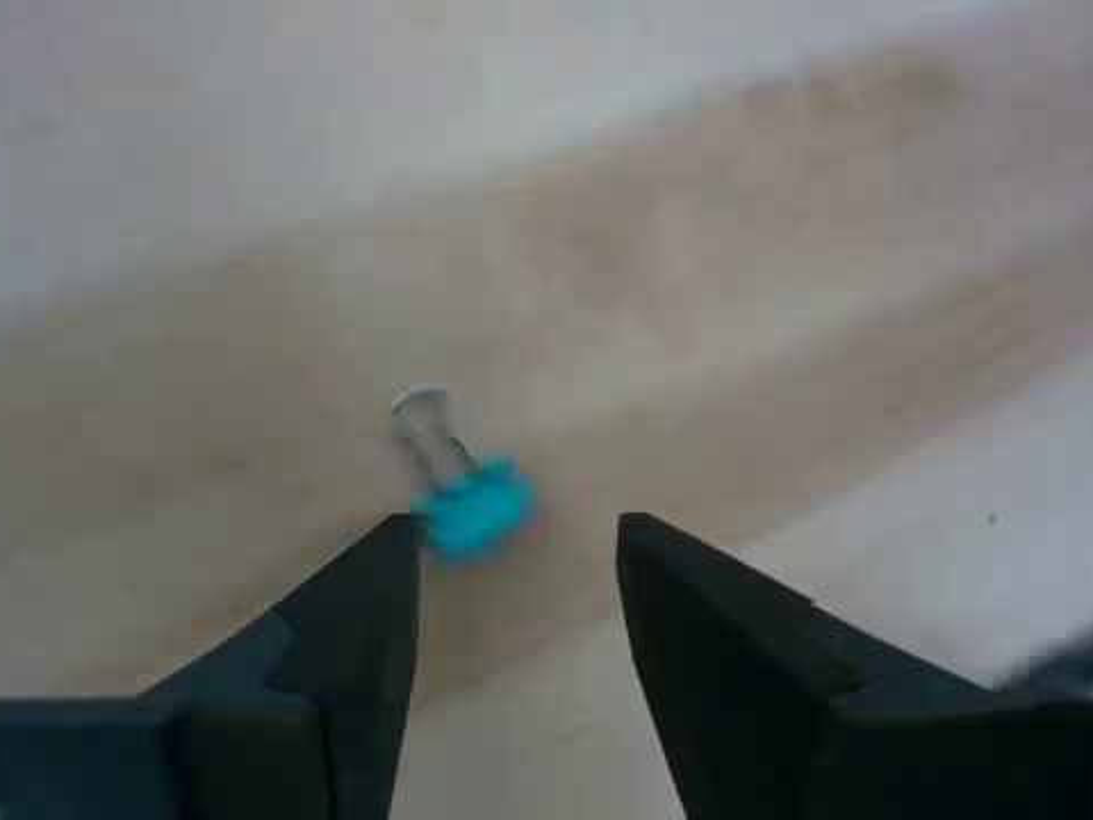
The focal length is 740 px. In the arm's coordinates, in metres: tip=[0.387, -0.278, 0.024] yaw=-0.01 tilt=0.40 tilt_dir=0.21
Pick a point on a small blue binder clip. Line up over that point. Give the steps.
Small blue binder clip: pixel (465, 506)
Going straight down, the gripper lands at: (508, 535)
Error right in the picture ≈ -0.008 m
Error up in the picture ≈ 0.007 m
Picture right, in the arm's axes = (cos(yaw), sin(yaw)) = (cos(-0.01), sin(-0.01)) = (1.000, -0.010)
Picture up, in the arm's axes = (-sin(yaw), cos(yaw)) = (0.010, 1.000)
Move = error right * picture right + error up * picture up = -0.008 * (1.000, -0.010) + 0.007 * (0.010, 1.000) = (-0.008, 0.007) m
New position = tip + move = (0.387, -0.278) + (-0.008, 0.007) = (0.379, -0.271) m
Distance to move = sqrt((-0.008)^2 + 0.007^2) = 0.011 m
Lined up already (within 0.02 m)? 0.011 < 0.02, so yes
